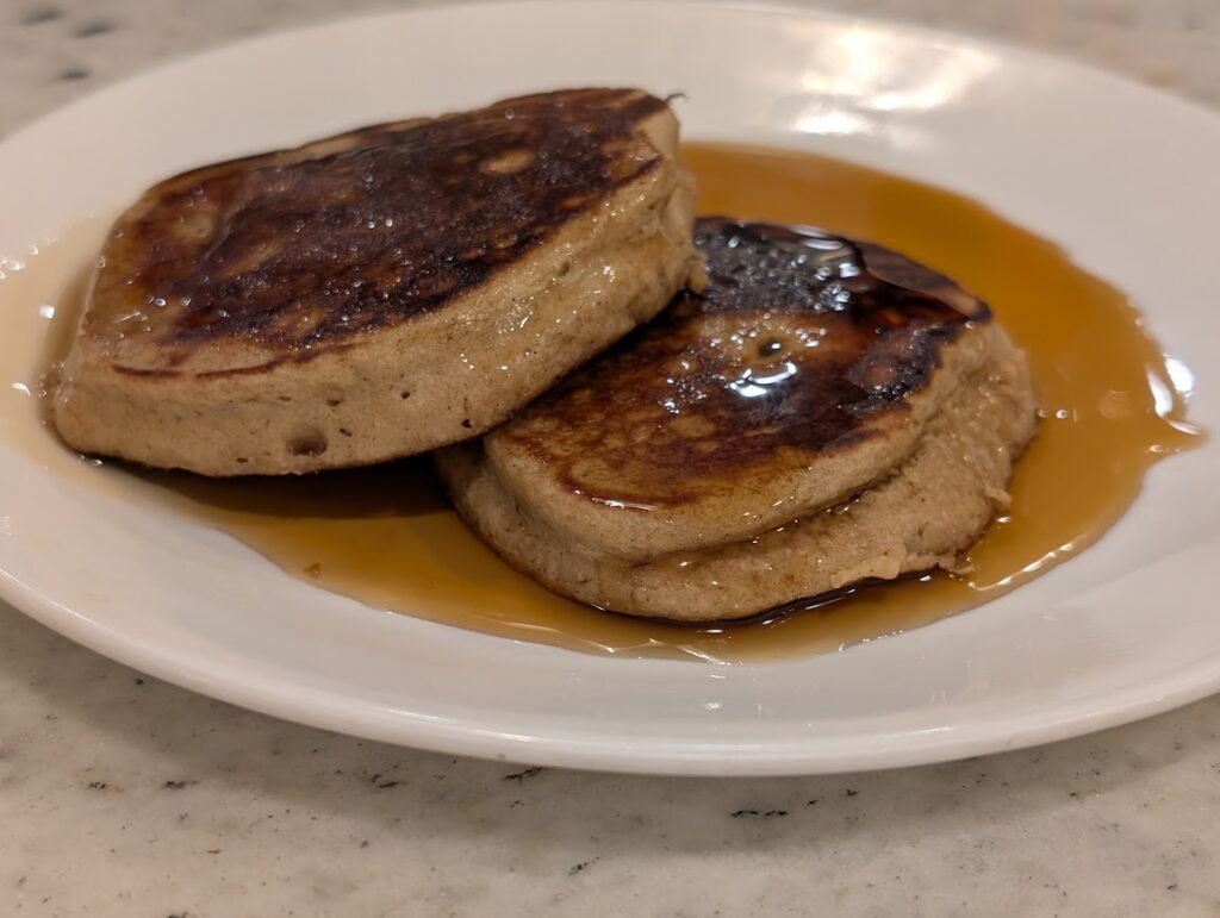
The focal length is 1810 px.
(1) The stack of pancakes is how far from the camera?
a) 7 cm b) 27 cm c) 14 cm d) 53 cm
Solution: b
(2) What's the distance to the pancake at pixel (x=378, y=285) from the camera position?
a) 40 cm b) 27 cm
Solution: b
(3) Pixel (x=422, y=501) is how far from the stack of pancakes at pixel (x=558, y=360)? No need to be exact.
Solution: 4 cm
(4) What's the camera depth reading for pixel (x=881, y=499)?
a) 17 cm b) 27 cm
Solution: b
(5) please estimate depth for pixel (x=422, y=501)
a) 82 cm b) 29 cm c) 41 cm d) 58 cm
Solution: b
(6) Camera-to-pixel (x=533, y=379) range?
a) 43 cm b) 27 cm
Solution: b
